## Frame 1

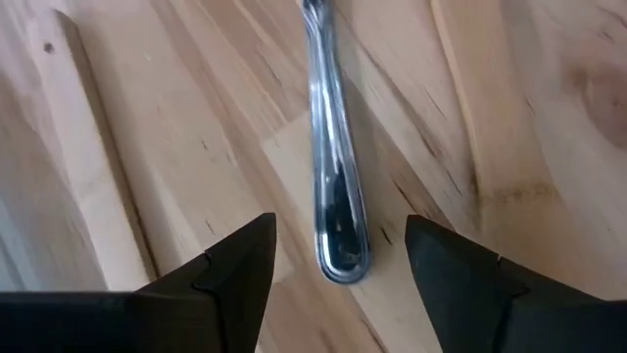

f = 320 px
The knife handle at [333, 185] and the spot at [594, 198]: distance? 8.6 cm
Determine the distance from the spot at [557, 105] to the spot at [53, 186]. 21.2 cm
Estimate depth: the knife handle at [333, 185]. 11.7 cm
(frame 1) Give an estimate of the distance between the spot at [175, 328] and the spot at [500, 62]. 12.4 cm
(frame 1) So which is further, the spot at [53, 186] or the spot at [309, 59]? the spot at [53, 186]
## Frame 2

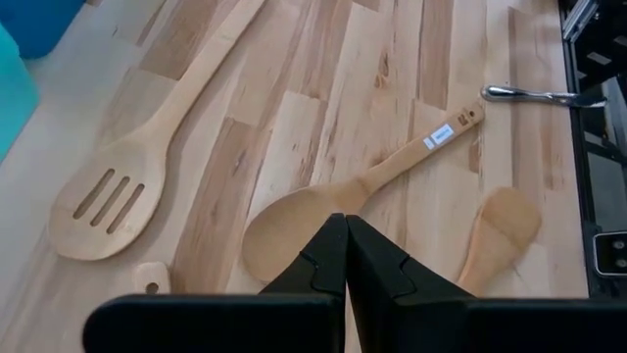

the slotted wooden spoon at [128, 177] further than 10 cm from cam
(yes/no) yes
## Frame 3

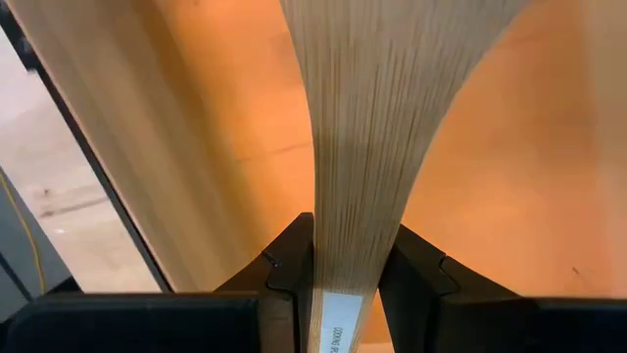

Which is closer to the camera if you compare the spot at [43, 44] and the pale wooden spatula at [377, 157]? the pale wooden spatula at [377, 157]
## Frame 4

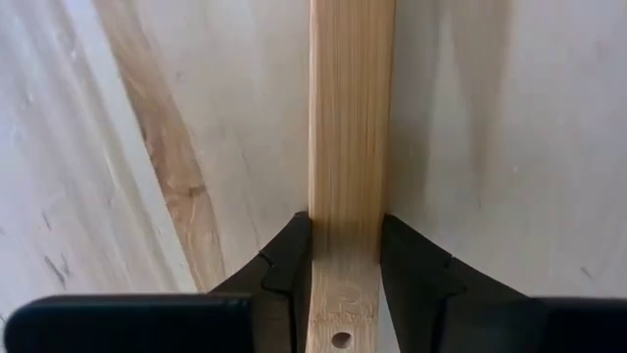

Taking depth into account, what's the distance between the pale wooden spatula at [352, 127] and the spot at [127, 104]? 5.8 cm
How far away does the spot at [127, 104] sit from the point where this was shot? 8.1 cm
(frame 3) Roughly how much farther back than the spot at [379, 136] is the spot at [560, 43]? 5.8 cm
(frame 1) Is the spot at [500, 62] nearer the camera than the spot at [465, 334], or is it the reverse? the spot at [465, 334]
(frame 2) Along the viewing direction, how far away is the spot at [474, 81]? 38.0 cm
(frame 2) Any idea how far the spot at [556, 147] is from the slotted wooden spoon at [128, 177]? 46.3 cm
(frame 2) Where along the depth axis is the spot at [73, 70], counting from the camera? 25.5 cm
